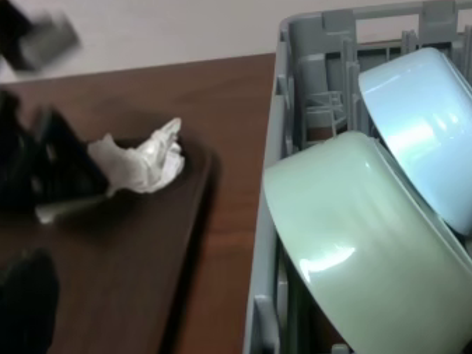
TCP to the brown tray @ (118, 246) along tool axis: 19 cm
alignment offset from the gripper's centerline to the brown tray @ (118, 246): 12 cm left / 16 cm down
